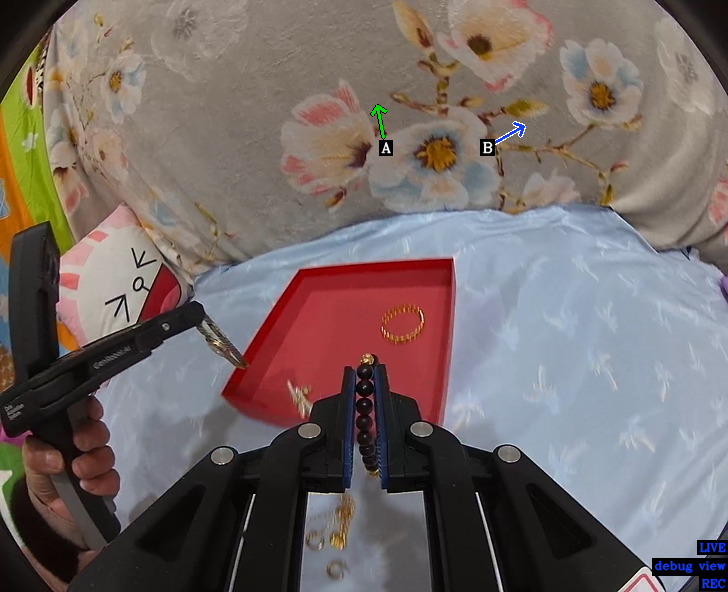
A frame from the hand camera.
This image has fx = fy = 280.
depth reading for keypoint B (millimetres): 318
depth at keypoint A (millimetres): 341
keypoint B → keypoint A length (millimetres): 226
